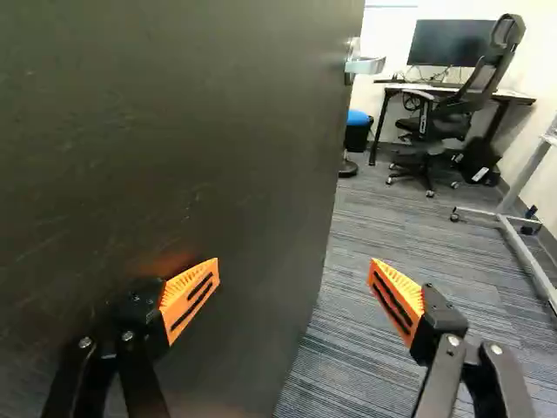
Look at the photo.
depth reading for the office chair at column 498, row 61: 128.9 cm
farther of the spot at column 475, row 255 and the spot at column 103, row 90: The spot at column 475, row 255
measured depth of the spot at column 447, row 266: 123.6 cm
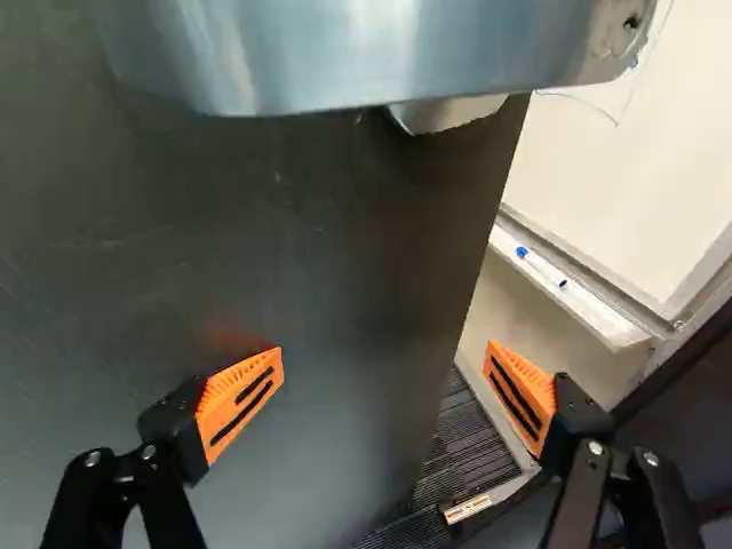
depth reading for the spot at column 623, row 189: 39.9 cm
farther of the marker at column 543, row 265 and the ledge at column 589, row 309: The marker
measured depth of the spot at column 491, row 347: 17.4 cm
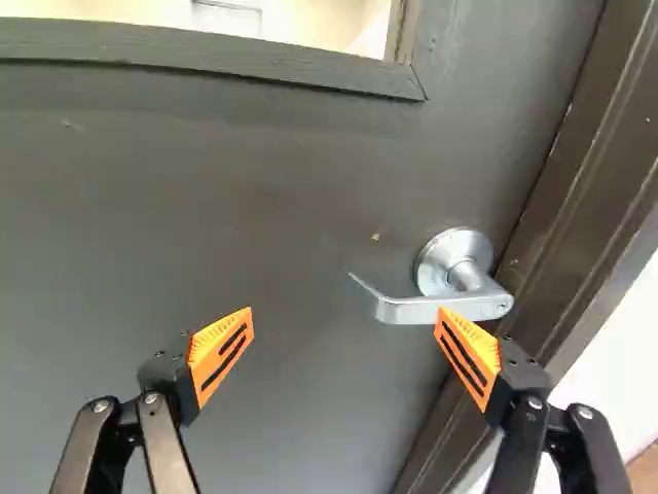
depth reading for the shiny silver metal lever at column 406, row 312: 19.3 cm
farther of the spot at column 101, row 136 and the round silver plate at column 434, row 258: The round silver plate at column 434, row 258
measured depth of the spot at column 109, row 431: 9.4 cm
